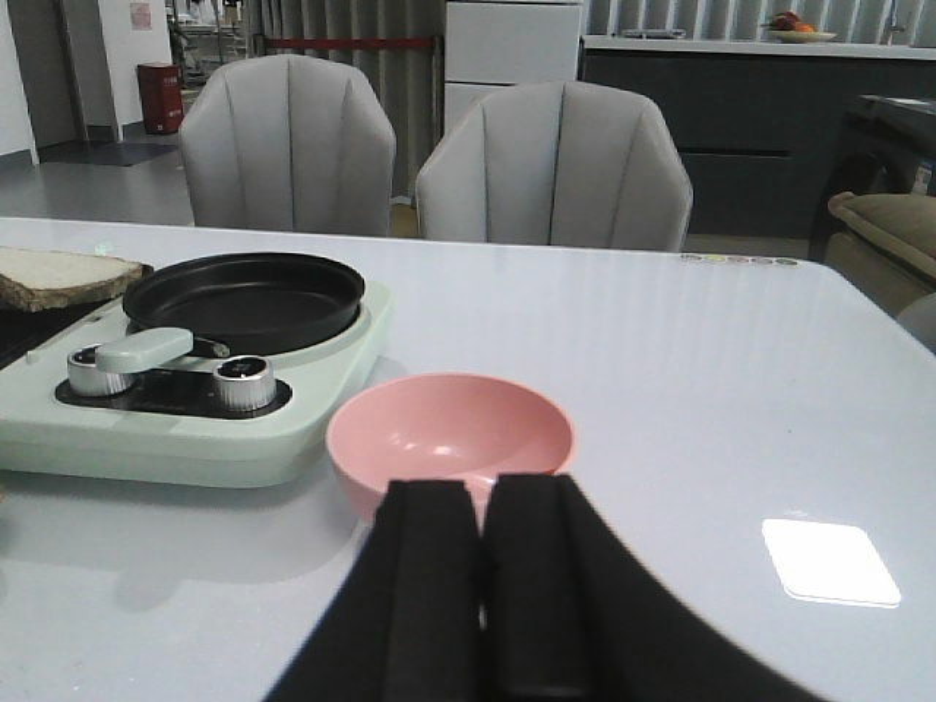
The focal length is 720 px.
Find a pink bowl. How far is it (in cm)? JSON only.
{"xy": [465, 427], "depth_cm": 43.9}
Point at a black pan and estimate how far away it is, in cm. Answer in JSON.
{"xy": [255, 303], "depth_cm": 55.2}
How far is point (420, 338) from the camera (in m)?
0.638
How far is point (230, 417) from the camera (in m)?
0.391
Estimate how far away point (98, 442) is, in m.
0.384
